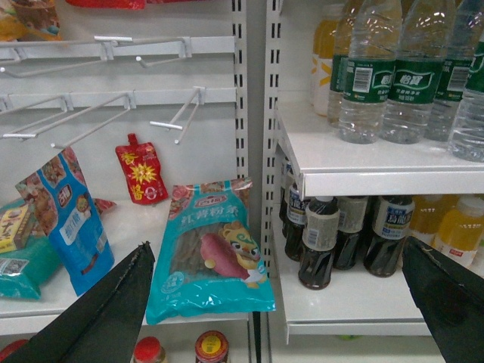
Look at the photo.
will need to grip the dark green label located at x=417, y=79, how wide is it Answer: Roughly 5.8 cm
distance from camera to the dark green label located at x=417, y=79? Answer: Roughly 40.4 cm
